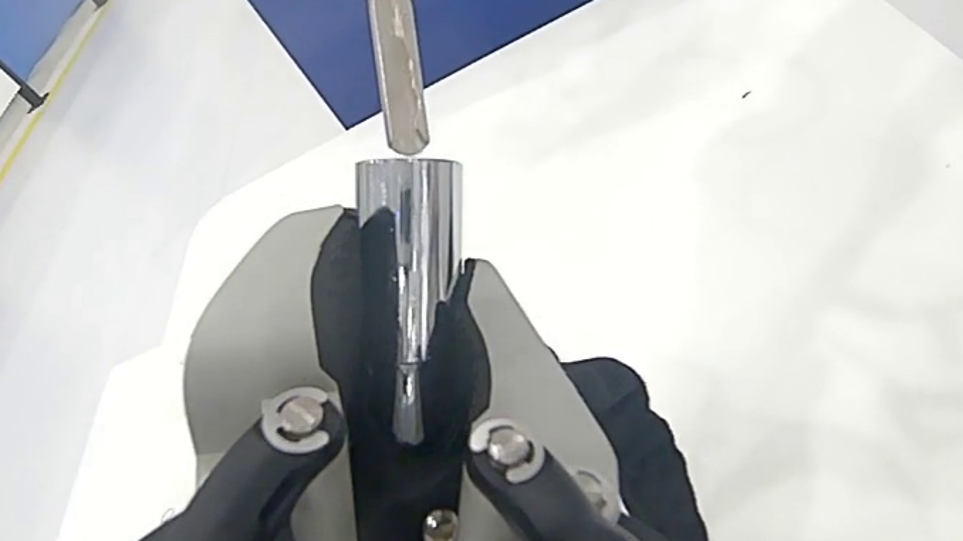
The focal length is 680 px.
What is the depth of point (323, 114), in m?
2.13
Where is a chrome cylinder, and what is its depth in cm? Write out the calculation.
Pixel: (405, 202)
Endpoints: (408, 158), (408, 443)
Apparent size = 443 - 158 = 285 px
Real size ≈ 4.8 cm
Depth = focal length × real size / apparent size = 680 × 4.8 / 285 = 11.5 cm
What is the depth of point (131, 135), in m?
2.93
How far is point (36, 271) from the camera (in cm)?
254.8
